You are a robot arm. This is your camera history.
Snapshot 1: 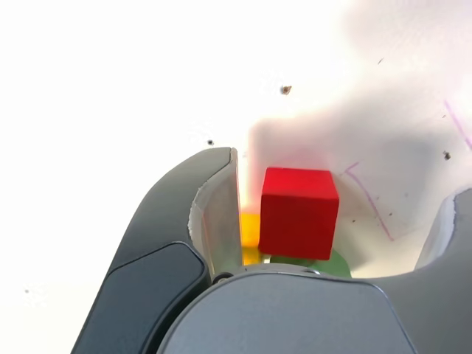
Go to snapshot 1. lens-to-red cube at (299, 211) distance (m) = 0.154
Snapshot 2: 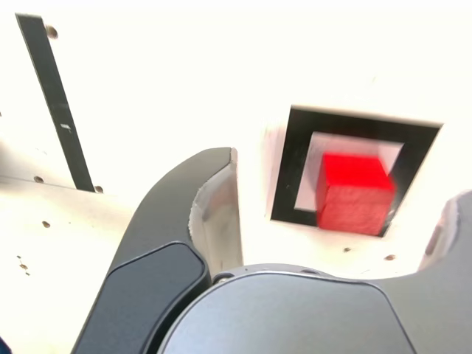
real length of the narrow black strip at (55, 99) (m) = 0.149
